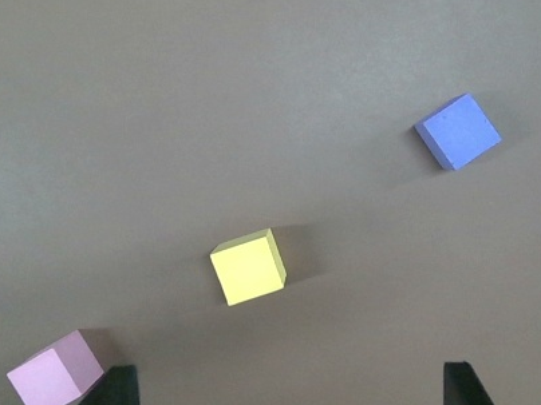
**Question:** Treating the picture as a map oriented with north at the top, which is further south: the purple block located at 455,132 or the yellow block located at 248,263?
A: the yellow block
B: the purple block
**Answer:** A

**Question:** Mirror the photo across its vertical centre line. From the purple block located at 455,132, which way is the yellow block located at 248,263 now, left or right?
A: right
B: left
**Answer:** A

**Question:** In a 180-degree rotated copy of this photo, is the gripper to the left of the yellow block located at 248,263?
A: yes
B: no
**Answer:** A

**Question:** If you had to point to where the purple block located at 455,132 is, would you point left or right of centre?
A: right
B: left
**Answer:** A

